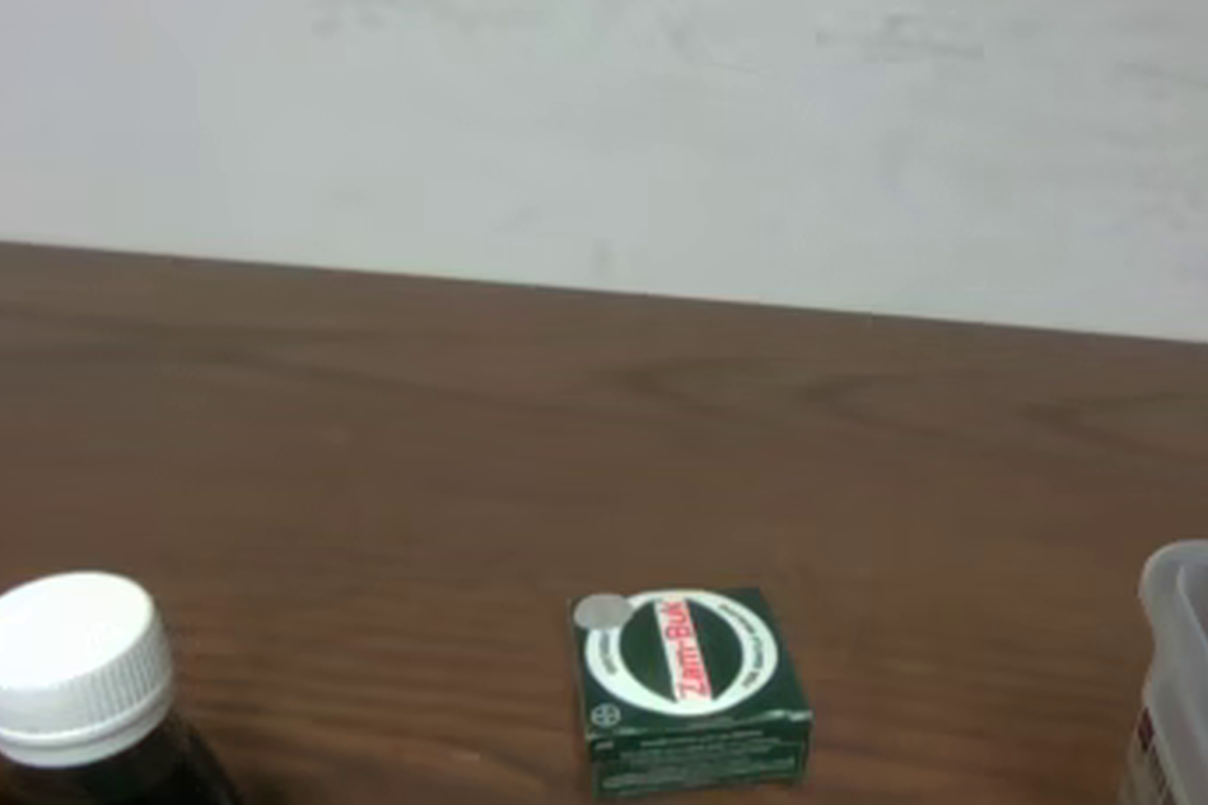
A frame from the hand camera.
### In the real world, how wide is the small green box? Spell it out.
Six centimetres

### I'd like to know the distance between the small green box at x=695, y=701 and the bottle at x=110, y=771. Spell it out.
Fifteen centimetres

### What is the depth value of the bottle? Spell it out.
Twenty centimetres

